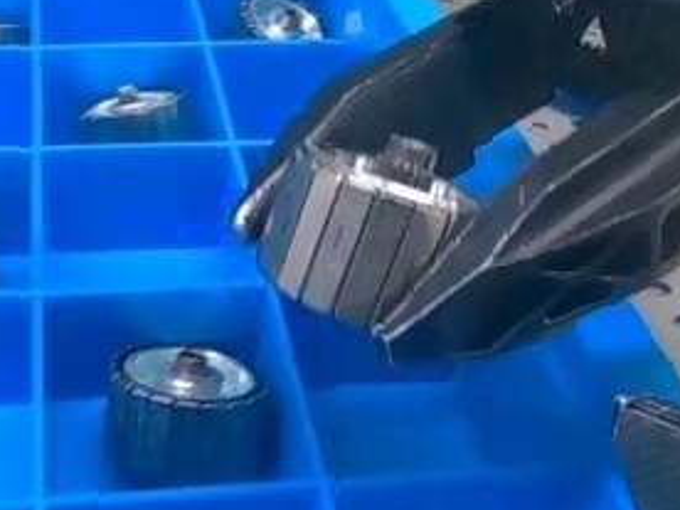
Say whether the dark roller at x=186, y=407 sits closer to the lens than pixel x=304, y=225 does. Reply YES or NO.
NO

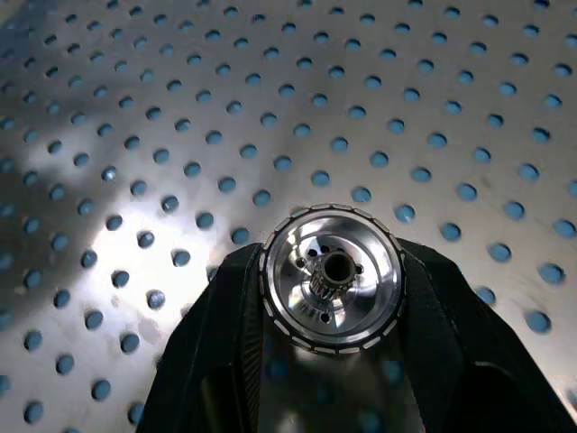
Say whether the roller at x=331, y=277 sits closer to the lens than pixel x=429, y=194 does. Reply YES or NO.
YES

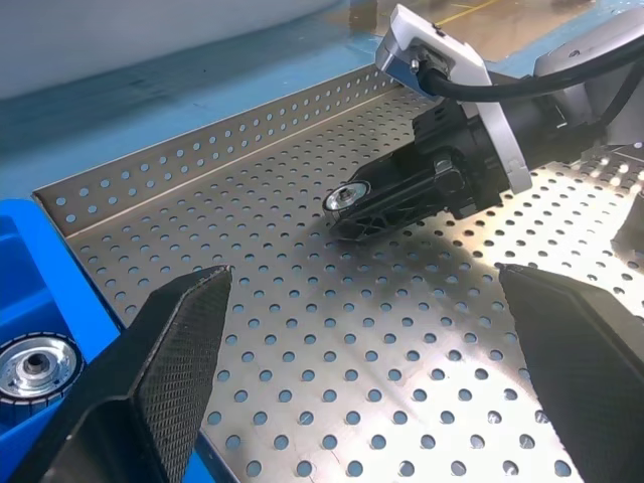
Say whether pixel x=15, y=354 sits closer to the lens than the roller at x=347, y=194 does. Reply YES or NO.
YES

